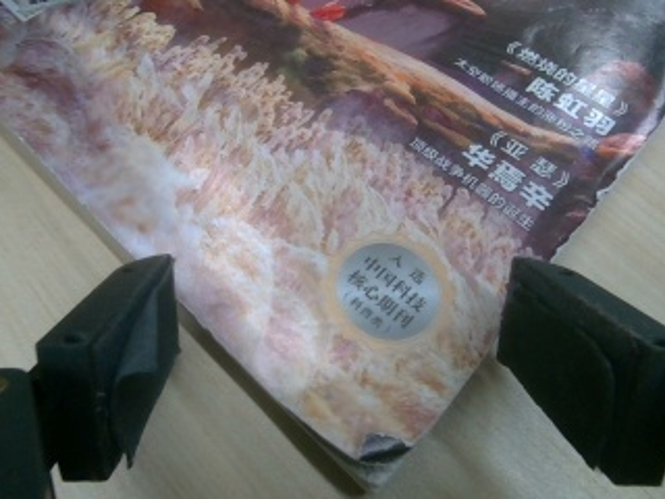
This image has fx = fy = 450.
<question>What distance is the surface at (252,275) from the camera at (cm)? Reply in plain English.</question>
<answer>The surface at (252,275) has a depth from the camera of 10.6 cm.</answer>
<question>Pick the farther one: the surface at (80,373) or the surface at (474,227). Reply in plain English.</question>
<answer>When the surface at (80,373) and the surface at (474,227) are compared by camera distance, the farther is the surface at (474,227).</answer>
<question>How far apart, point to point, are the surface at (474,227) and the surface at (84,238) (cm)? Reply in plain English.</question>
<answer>The segment joining the surface at (474,227) and the surface at (84,238) has a length of 9.7 cm.</answer>
